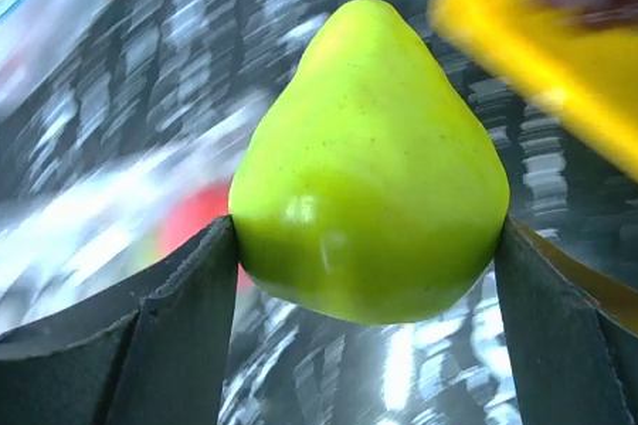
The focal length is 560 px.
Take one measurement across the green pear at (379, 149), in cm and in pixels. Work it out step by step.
Actual size ~ 6.4 cm
Endpoints: (283, 90), (501, 225)
Size in pixels = sqrt((501 - 283)**2 + (225 - 90)**2) = 256 px
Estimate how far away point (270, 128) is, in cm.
13.6
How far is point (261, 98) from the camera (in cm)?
45.6
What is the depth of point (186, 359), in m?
0.103
